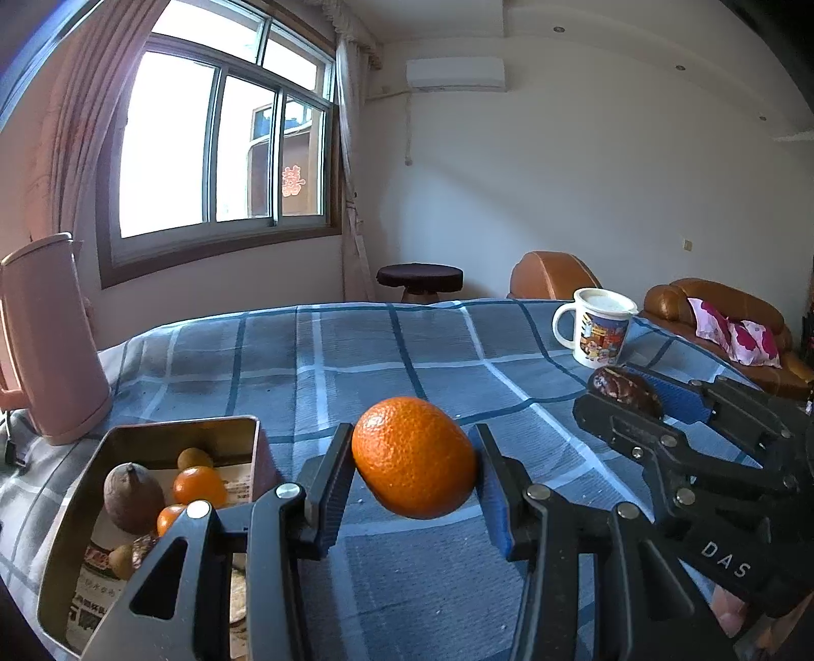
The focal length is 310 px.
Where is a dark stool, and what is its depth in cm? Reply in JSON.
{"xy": [420, 280], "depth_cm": 208.0}
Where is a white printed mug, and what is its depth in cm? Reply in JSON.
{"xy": [596, 326], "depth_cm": 36.7}
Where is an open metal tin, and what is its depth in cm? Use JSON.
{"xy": [153, 432], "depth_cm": 18.2}
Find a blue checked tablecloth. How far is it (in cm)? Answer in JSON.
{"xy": [387, 366], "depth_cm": 36.5}
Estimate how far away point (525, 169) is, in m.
2.034
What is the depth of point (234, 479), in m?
0.200
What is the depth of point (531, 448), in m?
0.247
